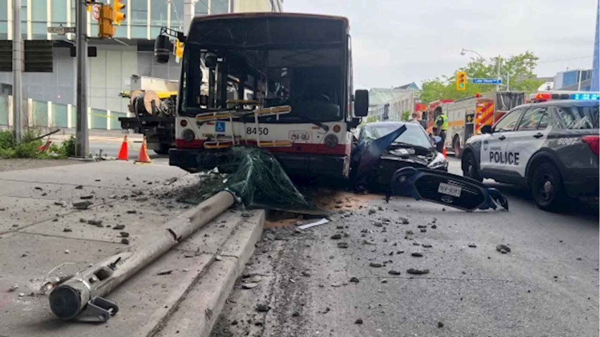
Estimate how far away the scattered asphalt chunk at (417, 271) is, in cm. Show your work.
Opposite edges: (406, 270), (428, 272)
True span: about 21.5 cm
Apparent span = sqrt((428 - 406)^2 + (272 - 270)^2) = 22 px
Focal length: about 530 px
Depth = focal length * true span / apparent span = 530 * 21.5 / 22 = 518.0 cm
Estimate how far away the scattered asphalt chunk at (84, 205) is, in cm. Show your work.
Opposite edges: (73, 207), (93, 203)
True span: about 24.8 cm
Apparent span = sqrt((93 - 73)^2 + (207 - 203)^2) = 20 px
Depth = focal length * true span / apparent span = 530 * 24.8 / 20 = 657.2 cm
